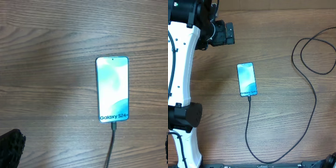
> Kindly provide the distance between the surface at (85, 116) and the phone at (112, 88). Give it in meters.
The vector from the surface at (85, 116) to the phone at (112, 88) has a length of 0.095 metres.
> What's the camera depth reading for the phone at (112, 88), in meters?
The picture puts the phone at (112, 88) at a depth of 0.352 metres.
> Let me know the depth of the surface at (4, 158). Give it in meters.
The surface at (4, 158) has a depth from the camera of 0.084 metres.
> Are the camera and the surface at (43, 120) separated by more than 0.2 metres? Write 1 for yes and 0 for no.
1
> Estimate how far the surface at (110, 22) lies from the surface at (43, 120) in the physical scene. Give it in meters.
The surface at (43, 120) and the surface at (110, 22) are 0.269 metres apart.
